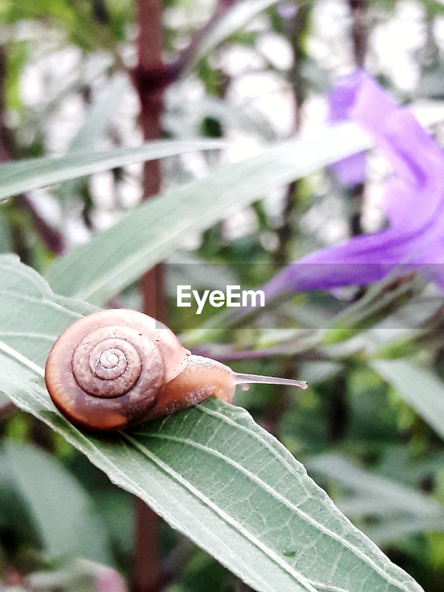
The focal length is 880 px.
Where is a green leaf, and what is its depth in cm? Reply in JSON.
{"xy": [190, 213], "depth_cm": 12.9}
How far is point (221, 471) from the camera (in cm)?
9.2
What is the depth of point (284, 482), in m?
0.091
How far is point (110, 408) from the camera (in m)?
0.108
